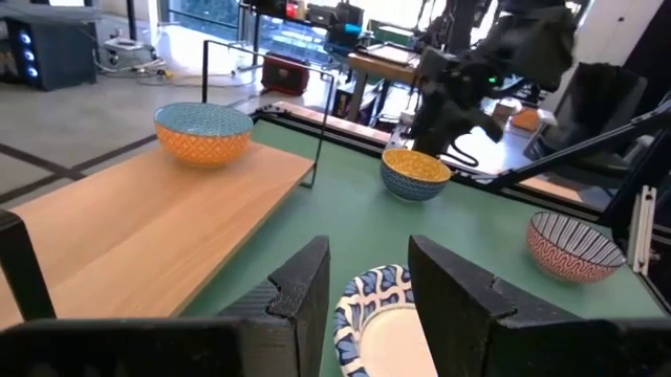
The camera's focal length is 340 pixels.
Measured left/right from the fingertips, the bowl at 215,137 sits 16.0 cm to the left.
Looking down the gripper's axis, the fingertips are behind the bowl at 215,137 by 31.0 cm.
